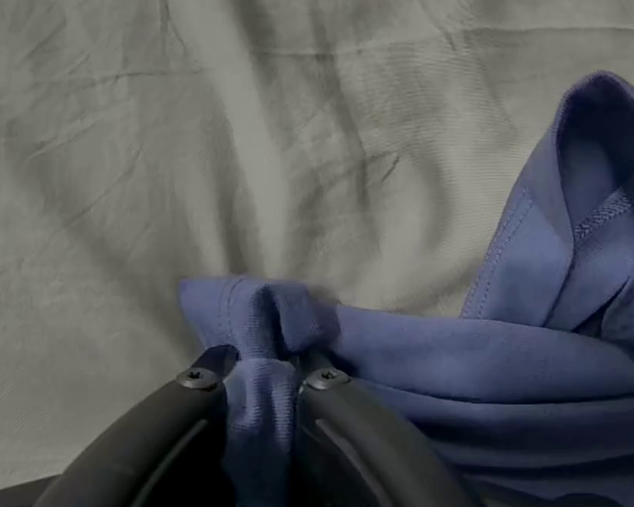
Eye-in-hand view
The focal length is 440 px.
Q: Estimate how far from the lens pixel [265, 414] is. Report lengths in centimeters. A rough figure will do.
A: 9
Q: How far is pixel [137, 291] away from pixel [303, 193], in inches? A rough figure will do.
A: 2
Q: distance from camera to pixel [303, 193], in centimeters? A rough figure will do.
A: 11
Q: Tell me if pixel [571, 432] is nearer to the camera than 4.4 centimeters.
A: No
